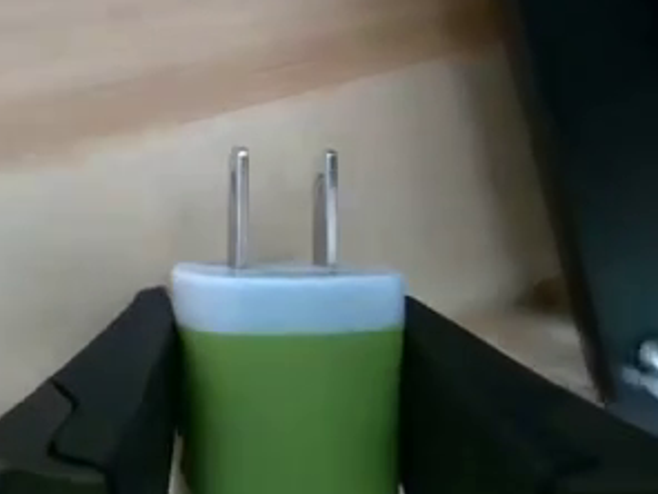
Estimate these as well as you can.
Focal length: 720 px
[request] green plug adapter visible? Answer yes or no.
[reply] Yes.
[request] How far does the camera sit from point [232, 432]?
[reply] 8.9 centimeters.
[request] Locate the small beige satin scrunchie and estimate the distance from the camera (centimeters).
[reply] There isn't a small beige satin scrunchie in this view.
[request] Please tell me the depth of point [554, 12] as seen from the camera.
[reply] 11.7 centimeters.
[request] Looking at this photo, would you say point [167, 394] is nearer to the camera than the prongs seen at [241, 212]? Answer yes or no.
[reply] Yes.
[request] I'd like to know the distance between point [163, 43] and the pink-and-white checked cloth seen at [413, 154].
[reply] I can't answer that: there isn't a pink-and-white checked cloth in the photo.
